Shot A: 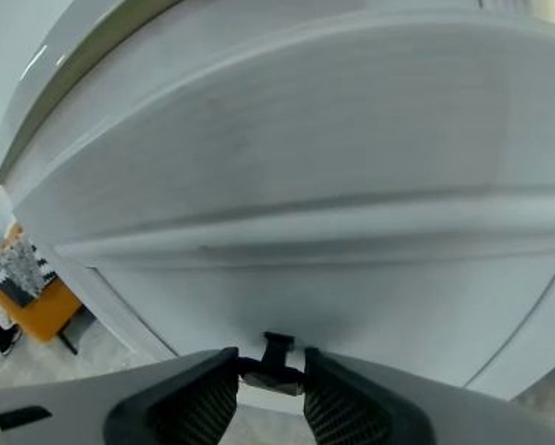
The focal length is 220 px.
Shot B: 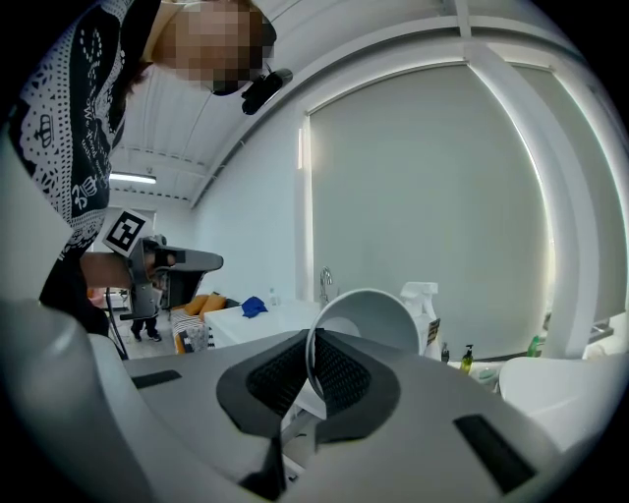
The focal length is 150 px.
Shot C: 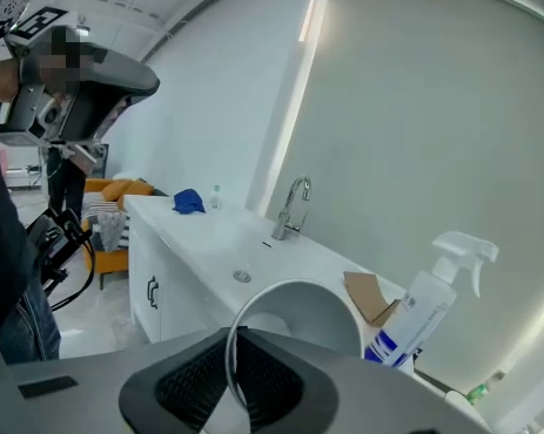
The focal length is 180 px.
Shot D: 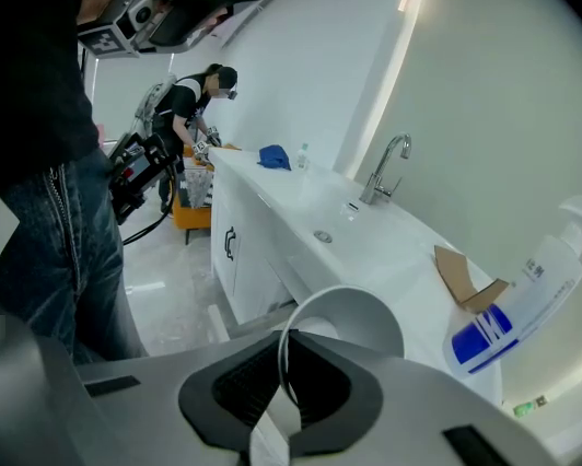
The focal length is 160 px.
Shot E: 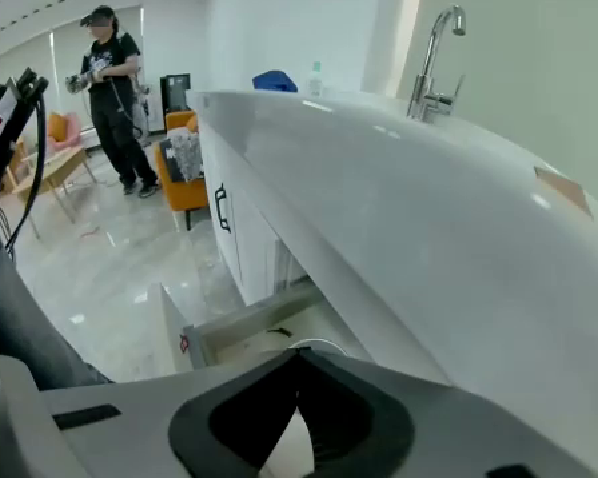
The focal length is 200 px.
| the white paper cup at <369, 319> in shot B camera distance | 12 cm |
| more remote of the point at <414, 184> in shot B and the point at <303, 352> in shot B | the point at <414, 184> in shot B |
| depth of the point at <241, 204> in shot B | 150 cm |
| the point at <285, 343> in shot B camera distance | 8 cm |
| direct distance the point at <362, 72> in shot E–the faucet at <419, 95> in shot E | 29 cm |
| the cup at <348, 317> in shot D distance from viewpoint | 12 cm |
